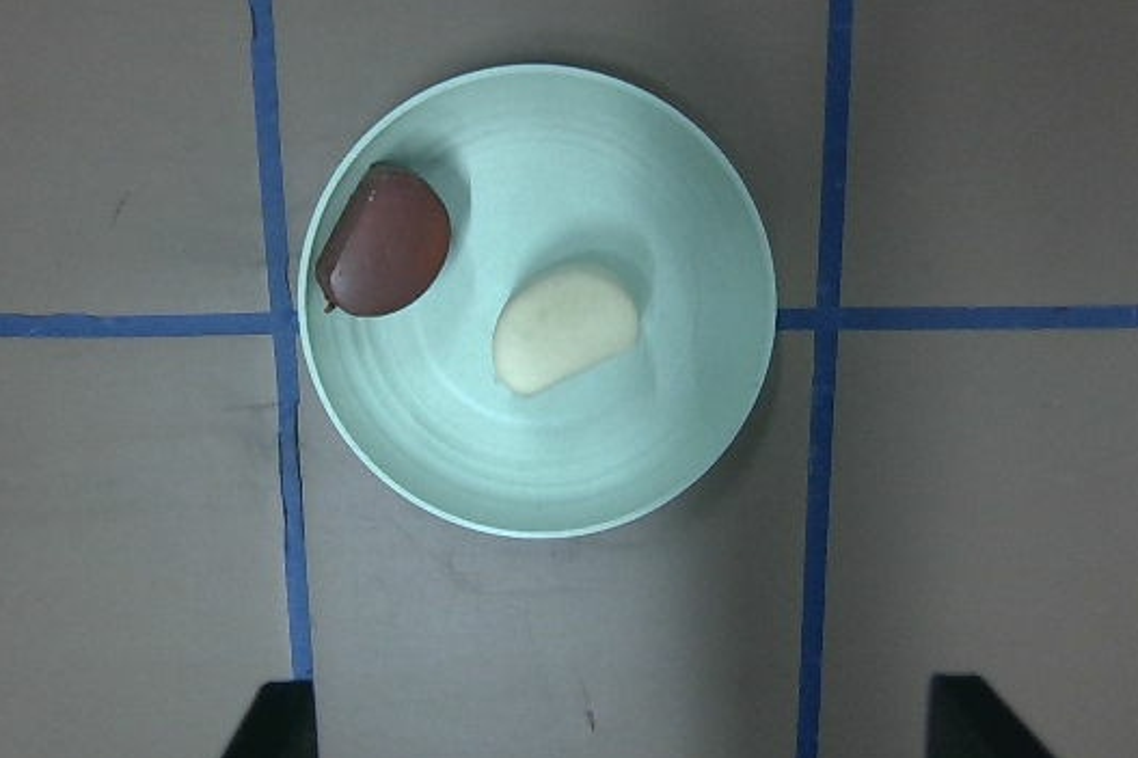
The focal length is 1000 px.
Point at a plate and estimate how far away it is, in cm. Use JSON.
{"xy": [558, 165], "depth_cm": 42.5}
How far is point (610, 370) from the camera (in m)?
0.442
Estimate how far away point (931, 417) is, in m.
0.442
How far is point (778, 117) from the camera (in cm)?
42.1
